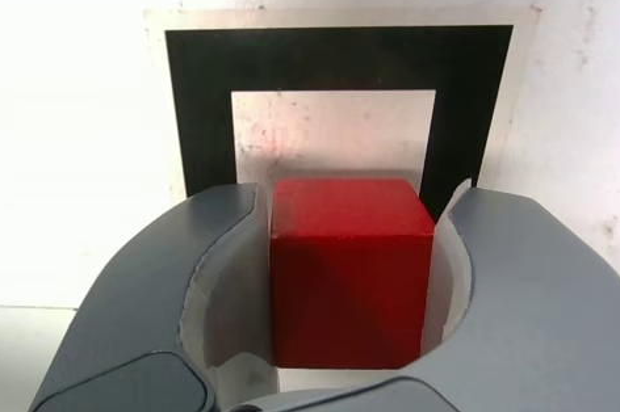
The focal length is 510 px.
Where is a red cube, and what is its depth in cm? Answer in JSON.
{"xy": [352, 238], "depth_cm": 11.6}
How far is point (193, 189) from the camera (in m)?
0.18
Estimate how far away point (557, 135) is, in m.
0.16
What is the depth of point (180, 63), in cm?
15.2
